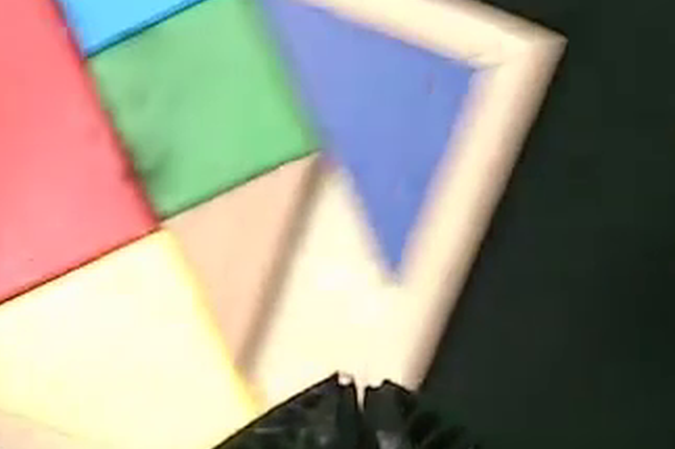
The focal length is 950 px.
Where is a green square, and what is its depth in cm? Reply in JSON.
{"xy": [195, 90], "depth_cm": 19.5}
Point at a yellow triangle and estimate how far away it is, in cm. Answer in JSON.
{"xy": [107, 356], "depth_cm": 20.6}
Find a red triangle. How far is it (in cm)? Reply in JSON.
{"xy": [28, 191], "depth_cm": 20.0}
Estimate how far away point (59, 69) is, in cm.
19.6
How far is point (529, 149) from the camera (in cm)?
19.9
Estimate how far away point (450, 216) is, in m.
0.198
